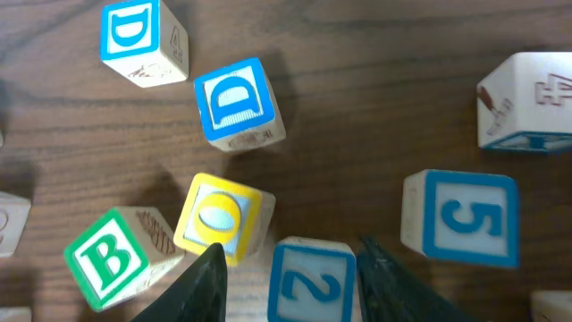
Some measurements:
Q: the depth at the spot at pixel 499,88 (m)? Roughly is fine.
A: 0.11
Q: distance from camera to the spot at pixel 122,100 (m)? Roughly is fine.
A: 0.16
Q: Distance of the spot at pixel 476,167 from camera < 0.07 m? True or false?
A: False.
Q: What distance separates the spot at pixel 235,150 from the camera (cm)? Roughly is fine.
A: 14
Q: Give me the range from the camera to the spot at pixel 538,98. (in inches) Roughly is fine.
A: 4
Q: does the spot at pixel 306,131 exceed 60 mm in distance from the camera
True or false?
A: True.
